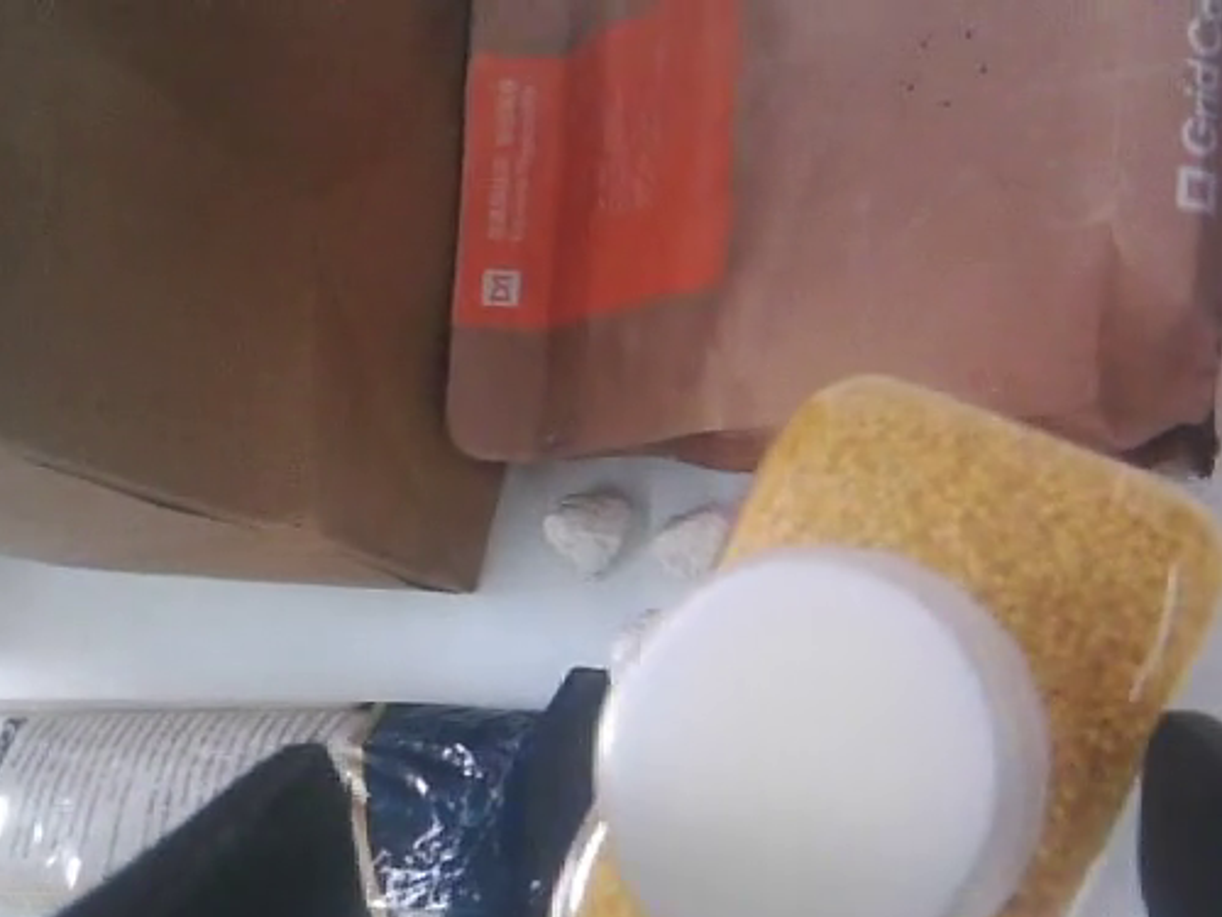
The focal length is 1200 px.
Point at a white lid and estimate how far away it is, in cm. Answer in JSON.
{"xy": [819, 771], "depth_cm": 10.3}
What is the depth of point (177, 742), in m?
0.29
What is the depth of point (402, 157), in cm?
26.7
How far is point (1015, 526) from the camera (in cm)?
13.1
